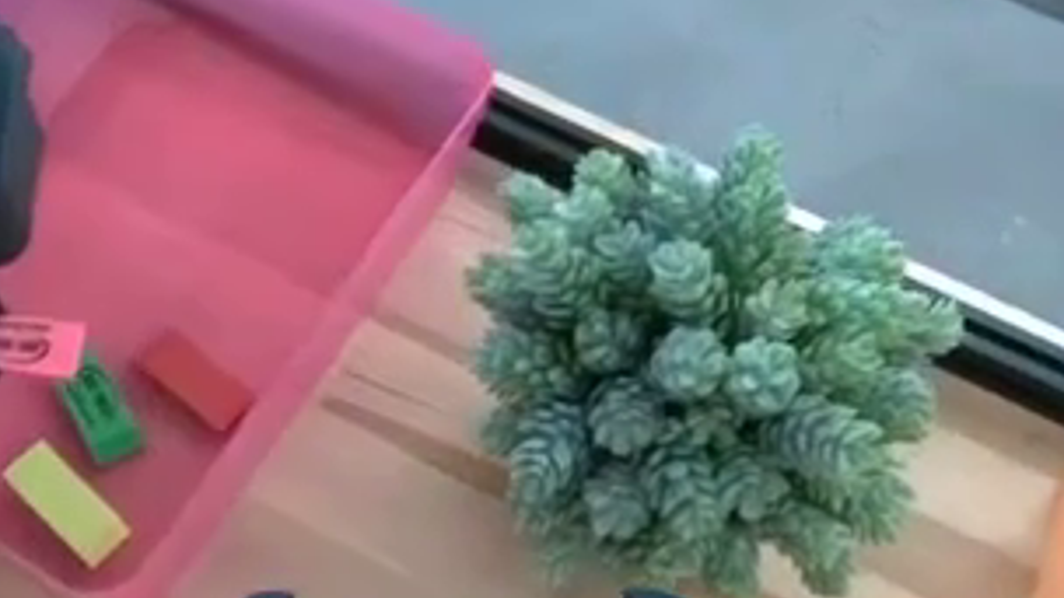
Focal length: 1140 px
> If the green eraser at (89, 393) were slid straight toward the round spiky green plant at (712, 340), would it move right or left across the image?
right
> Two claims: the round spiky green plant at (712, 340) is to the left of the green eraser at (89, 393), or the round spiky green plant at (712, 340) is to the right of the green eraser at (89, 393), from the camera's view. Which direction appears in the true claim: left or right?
right
